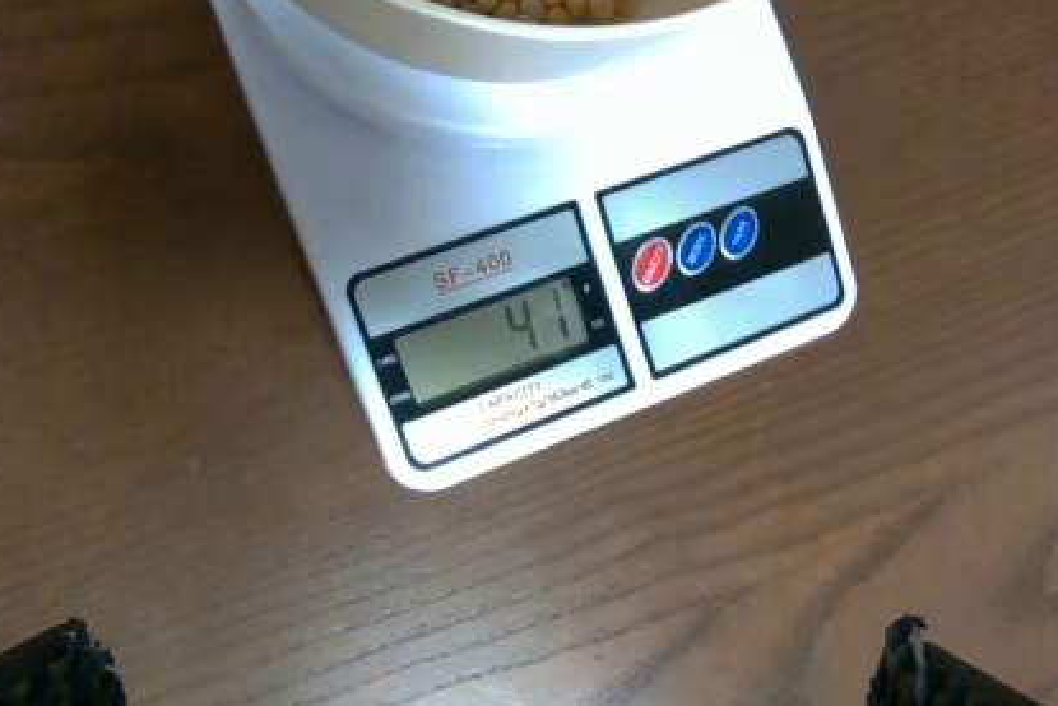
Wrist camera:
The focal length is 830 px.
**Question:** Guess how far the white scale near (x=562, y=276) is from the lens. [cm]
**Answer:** Close to 23 centimetres.

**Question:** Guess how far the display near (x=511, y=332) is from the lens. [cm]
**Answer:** Close to 23 centimetres.

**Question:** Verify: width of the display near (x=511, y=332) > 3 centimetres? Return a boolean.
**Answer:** false

